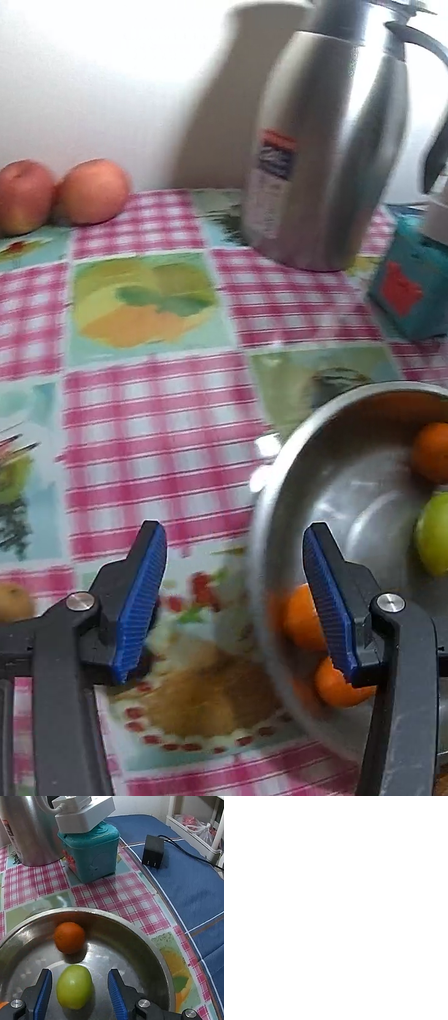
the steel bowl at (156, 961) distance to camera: 17.1 cm
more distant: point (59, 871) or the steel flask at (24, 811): Point (59, 871)
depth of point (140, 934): 18.5 cm
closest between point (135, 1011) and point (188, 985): Point (135, 1011)
